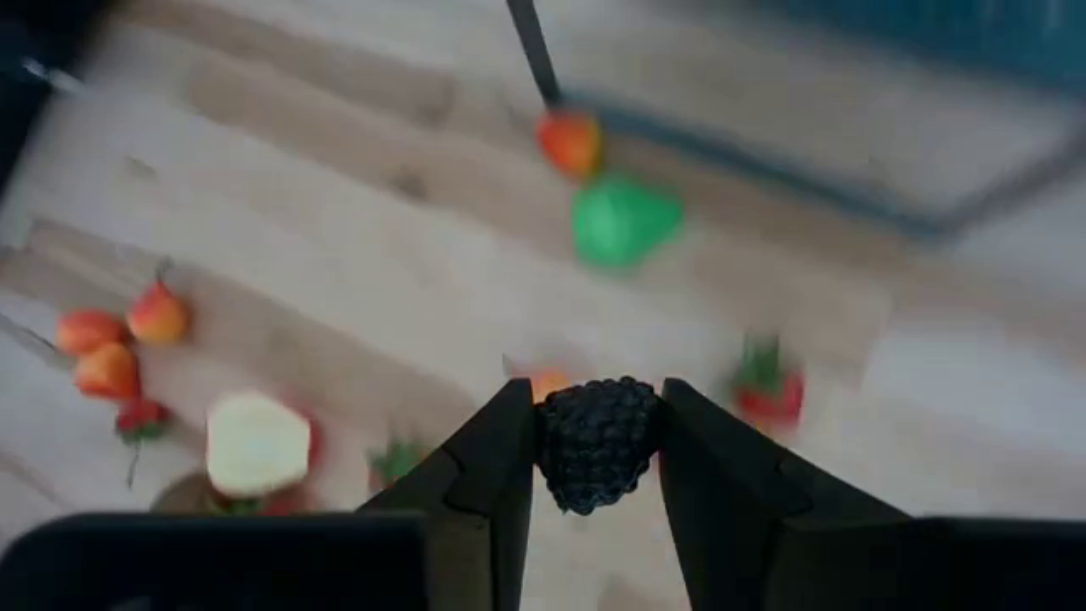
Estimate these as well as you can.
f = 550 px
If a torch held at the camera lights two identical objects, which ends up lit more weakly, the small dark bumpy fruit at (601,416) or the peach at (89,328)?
The peach

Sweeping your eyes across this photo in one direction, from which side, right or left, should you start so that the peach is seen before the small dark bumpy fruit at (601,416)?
Left

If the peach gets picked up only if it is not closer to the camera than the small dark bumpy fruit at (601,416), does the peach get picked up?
Yes

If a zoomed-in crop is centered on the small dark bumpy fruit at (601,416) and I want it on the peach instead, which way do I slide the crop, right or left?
Left

